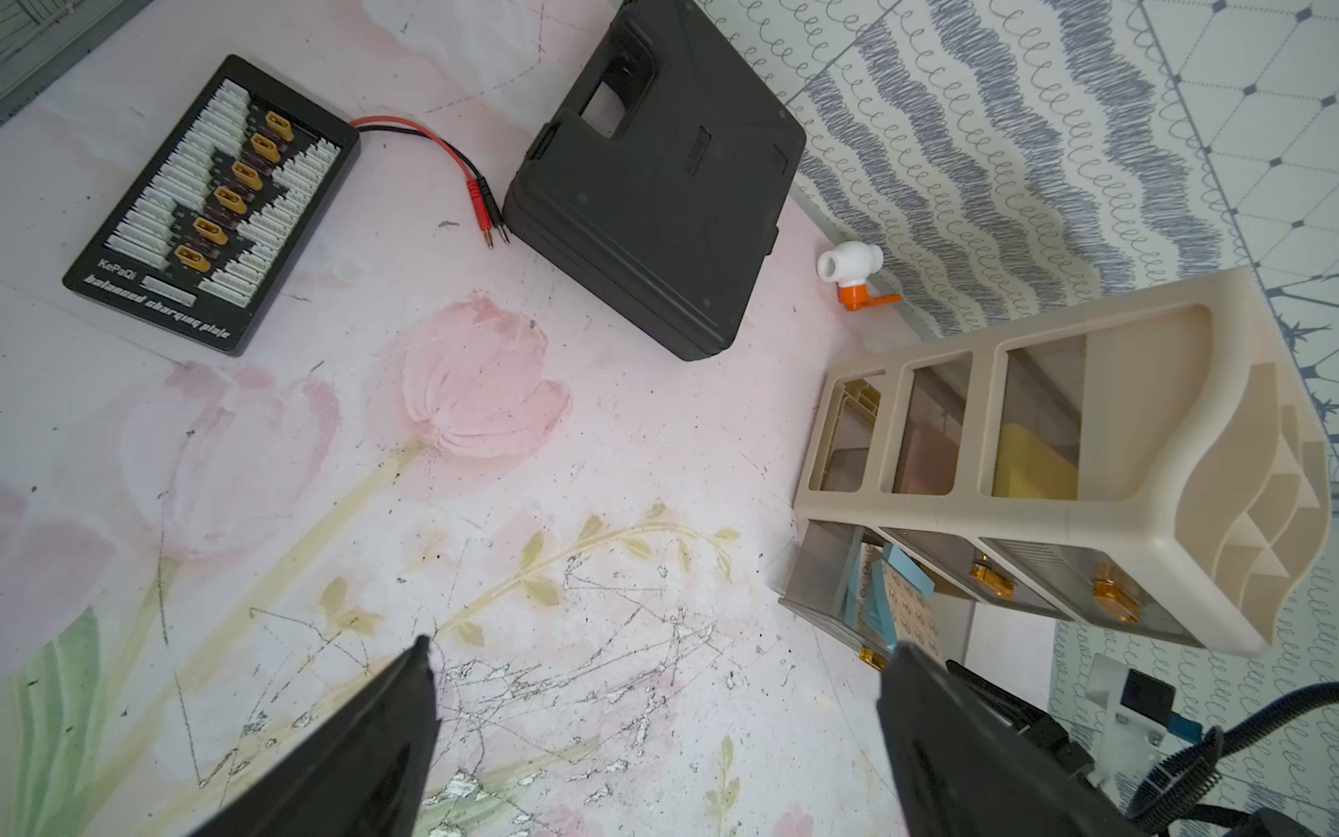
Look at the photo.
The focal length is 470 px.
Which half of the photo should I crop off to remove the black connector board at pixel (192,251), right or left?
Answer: left
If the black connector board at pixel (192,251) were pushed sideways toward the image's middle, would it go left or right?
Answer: right
